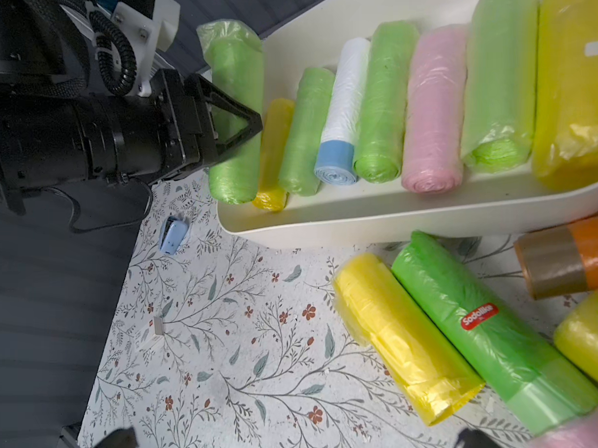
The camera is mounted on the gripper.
The span of the pink roll at (x=433, y=168) from edge to edge is 4.6 cm.
The green roll at (x=378, y=152) is roughly 4.1 cm across.
The longest measurement of the pink roll at (x=433, y=168) is around 14.0 cm.
